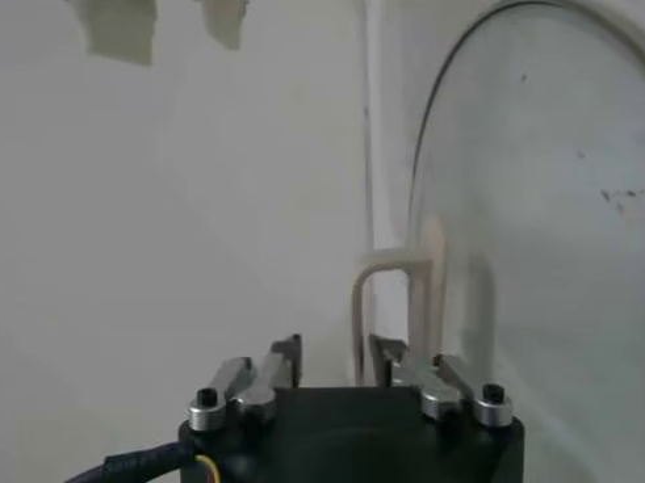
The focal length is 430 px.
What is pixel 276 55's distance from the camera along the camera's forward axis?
0.545m

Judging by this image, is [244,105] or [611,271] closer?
[611,271]

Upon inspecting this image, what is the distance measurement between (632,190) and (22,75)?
25.75 inches

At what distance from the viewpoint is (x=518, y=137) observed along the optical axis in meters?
0.188

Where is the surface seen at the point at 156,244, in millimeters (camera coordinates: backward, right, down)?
(-596, -231, 5)

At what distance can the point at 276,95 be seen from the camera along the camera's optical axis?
0.556m

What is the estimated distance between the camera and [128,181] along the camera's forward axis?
0.574m

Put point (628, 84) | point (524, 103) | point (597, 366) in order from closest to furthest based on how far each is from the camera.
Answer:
point (628, 84) → point (597, 366) → point (524, 103)

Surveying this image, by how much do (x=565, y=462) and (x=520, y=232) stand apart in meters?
0.095

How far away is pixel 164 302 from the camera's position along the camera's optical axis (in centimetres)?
61.6

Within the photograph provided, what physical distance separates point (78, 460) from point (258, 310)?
0.390 m

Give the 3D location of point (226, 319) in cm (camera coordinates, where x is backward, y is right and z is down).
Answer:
(-62.6, -14.0, 11.4)

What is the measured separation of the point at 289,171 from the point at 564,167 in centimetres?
44.6

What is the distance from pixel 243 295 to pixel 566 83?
1.718 ft

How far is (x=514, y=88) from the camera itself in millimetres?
189

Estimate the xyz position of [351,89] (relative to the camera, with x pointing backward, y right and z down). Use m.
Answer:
(-0.558, 0.037, -0.195)

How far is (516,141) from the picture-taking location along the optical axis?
19.0 centimetres

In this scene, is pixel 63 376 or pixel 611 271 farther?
pixel 63 376

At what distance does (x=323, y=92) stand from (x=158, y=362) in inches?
17.92

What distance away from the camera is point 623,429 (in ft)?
0.457

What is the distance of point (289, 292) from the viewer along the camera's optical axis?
2.031 feet

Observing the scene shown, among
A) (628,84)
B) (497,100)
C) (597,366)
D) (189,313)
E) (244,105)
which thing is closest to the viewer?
(628,84)

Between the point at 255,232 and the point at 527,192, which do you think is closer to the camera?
the point at 527,192
